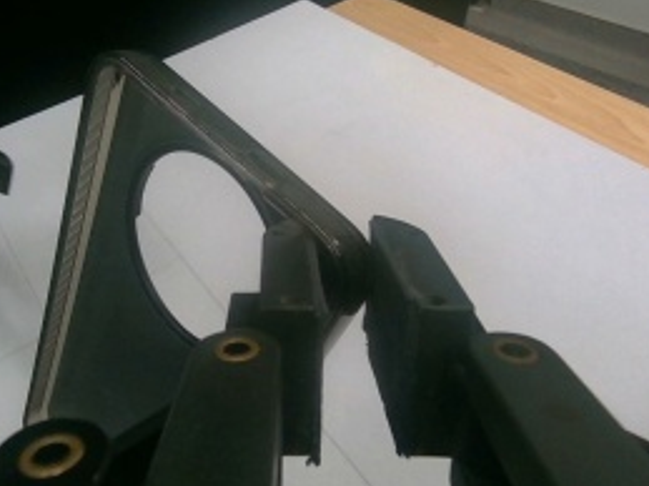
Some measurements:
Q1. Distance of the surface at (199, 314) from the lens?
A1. 33.7 cm

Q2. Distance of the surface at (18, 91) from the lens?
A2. 72.9 cm

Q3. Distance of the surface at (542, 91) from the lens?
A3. 50.7 cm

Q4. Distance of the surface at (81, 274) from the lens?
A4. 15.6 cm

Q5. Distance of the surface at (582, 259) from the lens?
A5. 35.1 cm

